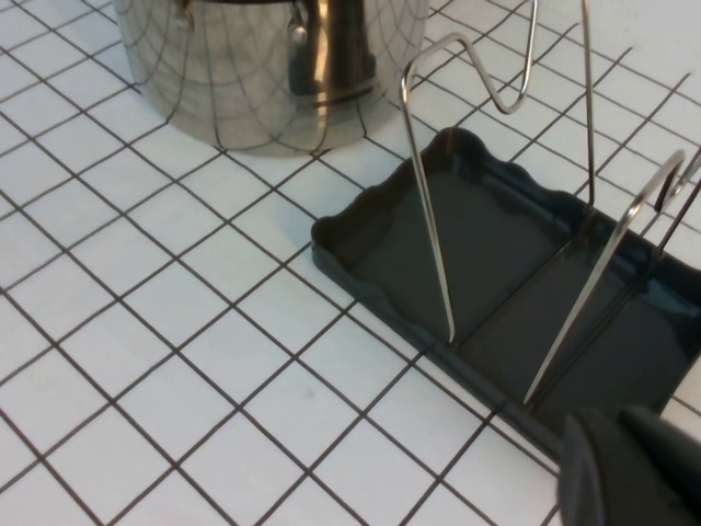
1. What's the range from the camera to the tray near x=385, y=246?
Close to 40.3 centimetres.
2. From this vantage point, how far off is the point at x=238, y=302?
Roughly 37.5 centimetres.
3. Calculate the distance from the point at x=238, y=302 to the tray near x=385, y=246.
Around 9.5 centimetres, point to point.
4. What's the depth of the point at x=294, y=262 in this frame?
I'd say 39.4 centimetres.
